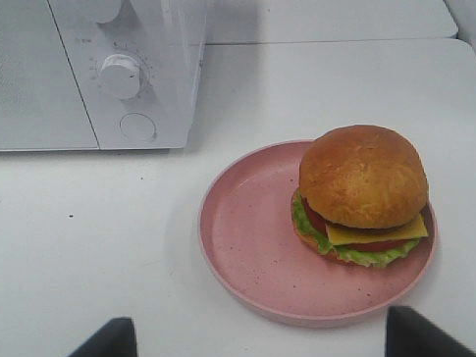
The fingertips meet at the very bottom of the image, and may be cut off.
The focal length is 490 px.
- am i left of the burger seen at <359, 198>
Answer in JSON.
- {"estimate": true}
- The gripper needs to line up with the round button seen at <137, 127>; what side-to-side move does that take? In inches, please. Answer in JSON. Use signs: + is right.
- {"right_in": -4.3}
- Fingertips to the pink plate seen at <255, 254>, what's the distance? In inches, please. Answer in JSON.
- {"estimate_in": 13.0}
